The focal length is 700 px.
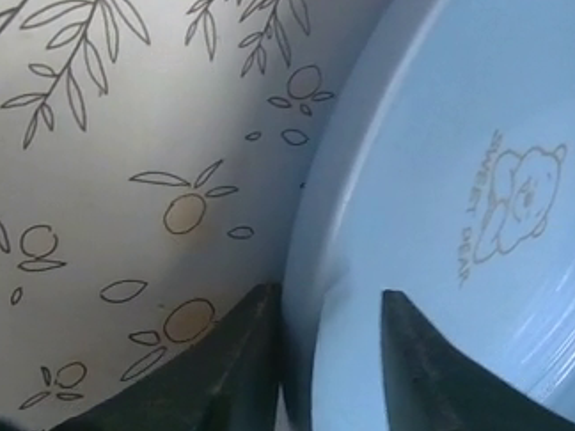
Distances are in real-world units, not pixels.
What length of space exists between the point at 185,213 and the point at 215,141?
1.5 cm

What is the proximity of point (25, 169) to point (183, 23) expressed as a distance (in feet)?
0.110

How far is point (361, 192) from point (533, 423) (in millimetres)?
78

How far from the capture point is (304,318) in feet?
0.418

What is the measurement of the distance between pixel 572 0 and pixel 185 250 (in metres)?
0.112

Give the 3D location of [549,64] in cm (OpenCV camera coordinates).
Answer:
(6.7, -3.8, 17.3)

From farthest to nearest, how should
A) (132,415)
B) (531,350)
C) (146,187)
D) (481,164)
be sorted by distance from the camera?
1. (531,350)
2. (481,164)
3. (146,187)
4. (132,415)

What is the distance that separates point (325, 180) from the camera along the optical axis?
122 millimetres

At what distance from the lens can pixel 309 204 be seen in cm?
12.6

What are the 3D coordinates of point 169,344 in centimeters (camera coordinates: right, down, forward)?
(-2.3, 2.6, 14.0)

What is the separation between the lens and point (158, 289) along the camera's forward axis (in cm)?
13.3

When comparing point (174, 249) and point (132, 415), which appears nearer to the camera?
point (132, 415)

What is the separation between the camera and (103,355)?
5.15 inches

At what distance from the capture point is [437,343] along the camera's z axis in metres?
0.107

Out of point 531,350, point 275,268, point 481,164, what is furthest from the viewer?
point 531,350

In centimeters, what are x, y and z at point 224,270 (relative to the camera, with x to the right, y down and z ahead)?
(-1.2, 1.1, 14.1)

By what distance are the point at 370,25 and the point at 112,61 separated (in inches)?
2.14

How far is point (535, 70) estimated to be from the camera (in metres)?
0.170

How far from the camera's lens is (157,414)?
0.082m

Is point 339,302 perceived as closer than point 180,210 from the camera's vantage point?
No

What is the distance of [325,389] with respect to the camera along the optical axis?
16.0 centimetres

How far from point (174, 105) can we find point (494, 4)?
2.99 inches

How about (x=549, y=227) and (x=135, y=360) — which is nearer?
(x=135, y=360)
